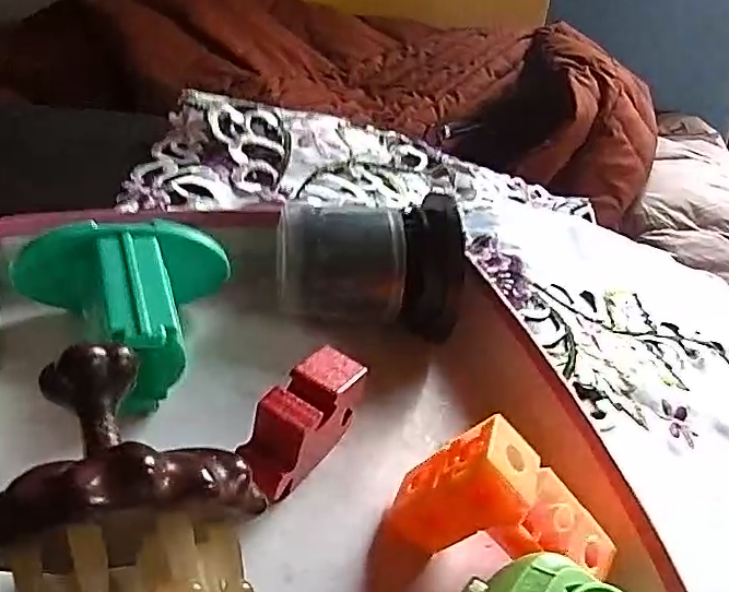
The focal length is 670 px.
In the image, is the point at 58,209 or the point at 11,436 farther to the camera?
the point at 58,209

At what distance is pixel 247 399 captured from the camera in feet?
0.718

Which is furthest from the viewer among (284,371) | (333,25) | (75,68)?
(333,25)

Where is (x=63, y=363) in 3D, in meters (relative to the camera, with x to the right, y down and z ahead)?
(-0.068, 0.014, 0.143)

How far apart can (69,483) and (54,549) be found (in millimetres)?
15

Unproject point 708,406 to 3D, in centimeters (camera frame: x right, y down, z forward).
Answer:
(19.1, 4.4, 33.1)

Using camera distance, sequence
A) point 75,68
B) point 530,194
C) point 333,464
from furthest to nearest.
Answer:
point 75,68 → point 530,194 → point 333,464

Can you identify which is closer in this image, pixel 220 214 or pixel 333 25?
pixel 220 214

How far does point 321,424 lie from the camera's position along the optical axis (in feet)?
0.604

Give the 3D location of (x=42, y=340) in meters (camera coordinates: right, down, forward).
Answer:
(-0.111, 0.013, 0.214)

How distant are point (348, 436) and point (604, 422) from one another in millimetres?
123

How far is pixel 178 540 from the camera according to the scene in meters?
0.116

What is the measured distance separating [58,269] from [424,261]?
128mm

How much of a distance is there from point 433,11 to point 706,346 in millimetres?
648

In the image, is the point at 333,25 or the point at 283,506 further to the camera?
the point at 333,25

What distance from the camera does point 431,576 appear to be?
0.183 metres

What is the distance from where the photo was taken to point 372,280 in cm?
24.4

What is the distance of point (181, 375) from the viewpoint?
219 mm

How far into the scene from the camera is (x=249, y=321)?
0.253 metres

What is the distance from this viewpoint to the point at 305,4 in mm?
785

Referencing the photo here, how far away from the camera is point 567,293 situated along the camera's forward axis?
362 millimetres

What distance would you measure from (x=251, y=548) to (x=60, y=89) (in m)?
0.615

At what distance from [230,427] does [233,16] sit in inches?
24.21
